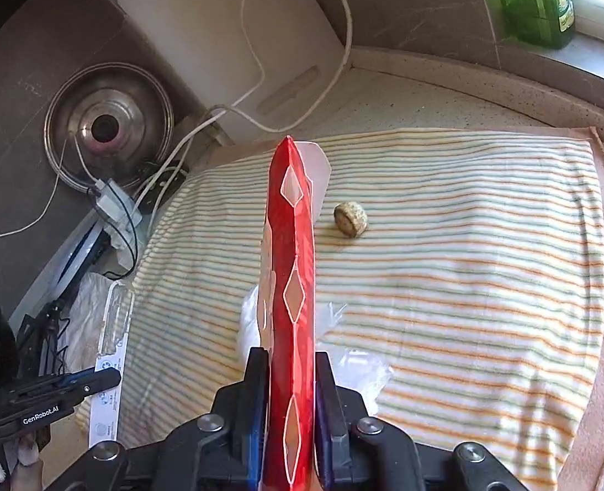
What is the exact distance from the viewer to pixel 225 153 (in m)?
0.528

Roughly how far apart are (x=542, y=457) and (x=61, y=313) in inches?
28.37

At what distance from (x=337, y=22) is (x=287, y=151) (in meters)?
0.512

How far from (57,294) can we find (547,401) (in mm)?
711

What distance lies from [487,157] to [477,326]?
176mm

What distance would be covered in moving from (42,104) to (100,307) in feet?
1.533

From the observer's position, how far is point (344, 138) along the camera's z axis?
40.6 cm

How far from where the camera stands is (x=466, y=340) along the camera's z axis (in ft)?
0.654

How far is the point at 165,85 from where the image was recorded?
63.7cm

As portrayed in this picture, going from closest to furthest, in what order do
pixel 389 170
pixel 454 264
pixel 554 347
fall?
1. pixel 554 347
2. pixel 454 264
3. pixel 389 170

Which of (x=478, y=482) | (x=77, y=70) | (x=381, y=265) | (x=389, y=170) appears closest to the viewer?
(x=478, y=482)

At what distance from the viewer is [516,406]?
15.5 centimetres

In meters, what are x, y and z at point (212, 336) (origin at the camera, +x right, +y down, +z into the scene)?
(-0.090, 0.091, 0.325)

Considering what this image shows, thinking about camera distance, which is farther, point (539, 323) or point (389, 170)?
point (389, 170)

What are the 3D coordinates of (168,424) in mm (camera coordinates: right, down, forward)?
(-132, 177, 285)

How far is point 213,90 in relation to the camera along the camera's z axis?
48.8cm

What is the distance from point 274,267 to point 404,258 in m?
0.187

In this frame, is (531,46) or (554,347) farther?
(531,46)

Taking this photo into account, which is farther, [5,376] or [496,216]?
[5,376]

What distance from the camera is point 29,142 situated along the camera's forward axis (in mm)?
543

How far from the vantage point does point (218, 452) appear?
67 millimetres

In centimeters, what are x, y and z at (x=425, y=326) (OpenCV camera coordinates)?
(8.7, 5.5, 22.2)

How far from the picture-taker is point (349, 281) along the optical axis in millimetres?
281
